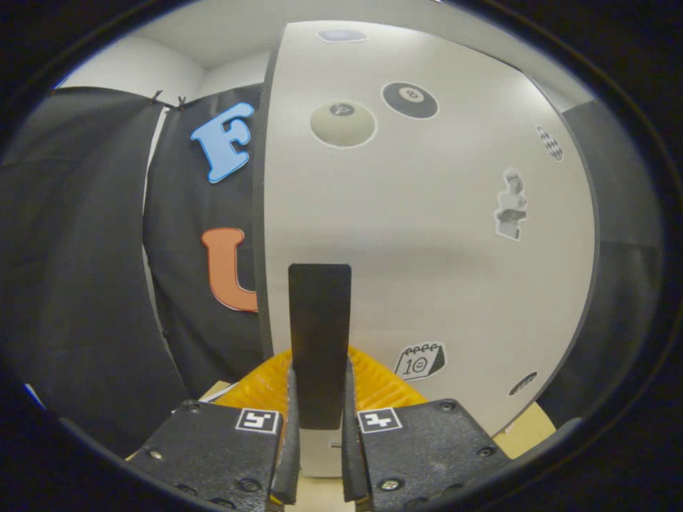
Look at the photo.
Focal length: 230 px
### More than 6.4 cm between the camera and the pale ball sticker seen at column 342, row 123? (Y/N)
Y

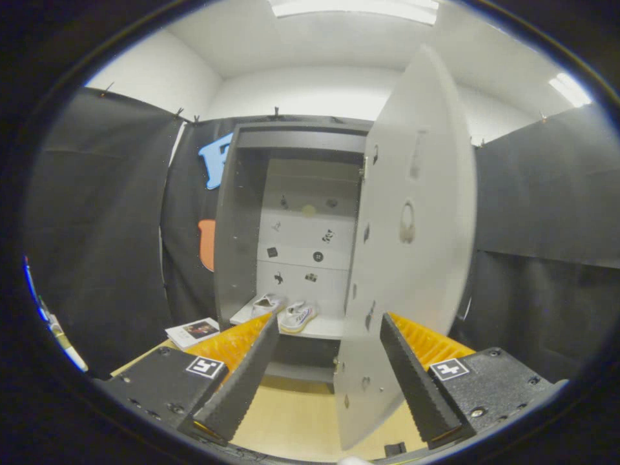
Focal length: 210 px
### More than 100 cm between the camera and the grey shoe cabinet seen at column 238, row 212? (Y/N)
N

